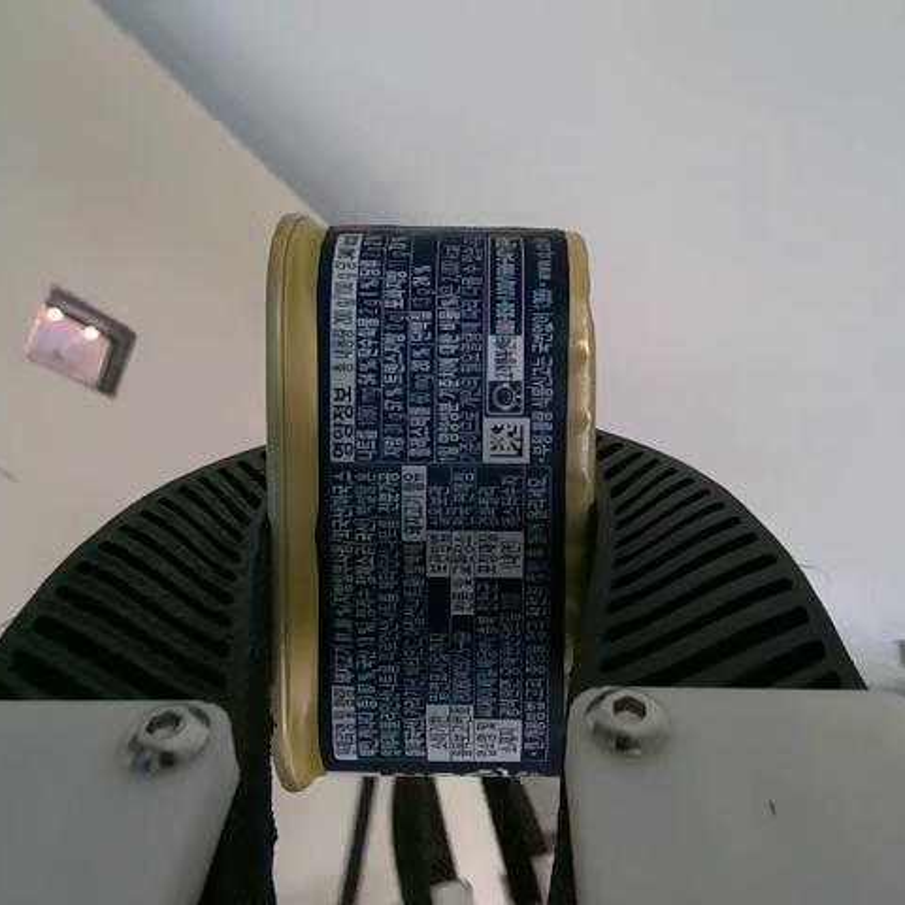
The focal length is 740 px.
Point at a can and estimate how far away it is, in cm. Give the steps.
Position in the image: (434, 349)
Edges: (431, 229), (431, 772)
Span in pixels = 772 − 229 = 543 px
Real span ≈ 8.0 cm
Depth = focal length × real span ÷ span in pixels = 740 × 8.0 ÷ 543 = 10.9 cm
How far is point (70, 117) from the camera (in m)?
0.504
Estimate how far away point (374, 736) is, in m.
0.109
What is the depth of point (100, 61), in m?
0.528
